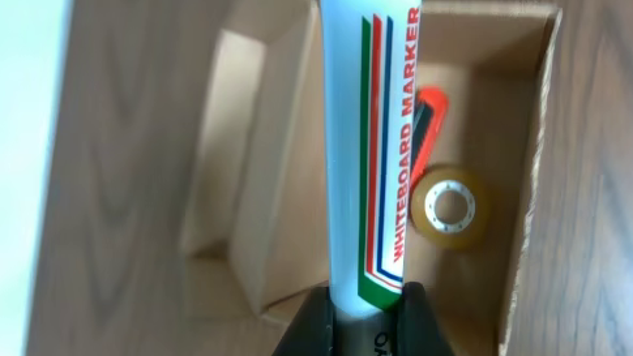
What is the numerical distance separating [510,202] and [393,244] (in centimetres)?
24.4

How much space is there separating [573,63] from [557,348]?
19.7cm

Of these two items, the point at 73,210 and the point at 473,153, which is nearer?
the point at 473,153

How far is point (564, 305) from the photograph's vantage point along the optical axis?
273 mm

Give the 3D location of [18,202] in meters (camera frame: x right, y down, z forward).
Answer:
(-0.301, 0.025, 0.458)

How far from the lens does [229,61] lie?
0.383m

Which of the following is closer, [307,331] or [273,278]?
[307,331]

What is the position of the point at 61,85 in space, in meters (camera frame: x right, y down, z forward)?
(-0.275, -0.101, 0.480)

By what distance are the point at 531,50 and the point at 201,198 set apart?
0.970 ft

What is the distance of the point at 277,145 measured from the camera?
0.256 meters

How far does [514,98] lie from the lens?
11.36 inches

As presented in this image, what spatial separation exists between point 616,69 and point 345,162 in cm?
28.9

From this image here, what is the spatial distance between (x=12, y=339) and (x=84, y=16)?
0.344 metres

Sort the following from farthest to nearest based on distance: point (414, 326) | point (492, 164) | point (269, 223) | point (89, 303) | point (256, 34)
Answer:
point (89, 303), point (256, 34), point (492, 164), point (269, 223), point (414, 326)

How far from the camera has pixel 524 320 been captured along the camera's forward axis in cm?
28.3

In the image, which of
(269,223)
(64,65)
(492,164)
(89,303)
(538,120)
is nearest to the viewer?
(538,120)

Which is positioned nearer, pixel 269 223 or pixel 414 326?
pixel 414 326

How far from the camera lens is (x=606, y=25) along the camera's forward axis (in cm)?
27.1

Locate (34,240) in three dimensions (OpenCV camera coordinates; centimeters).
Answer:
(-29.5, 6.5, 47.5)

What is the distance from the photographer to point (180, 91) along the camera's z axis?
41.5cm

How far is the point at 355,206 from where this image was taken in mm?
73

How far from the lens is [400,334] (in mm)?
72

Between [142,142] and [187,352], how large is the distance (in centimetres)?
20.1
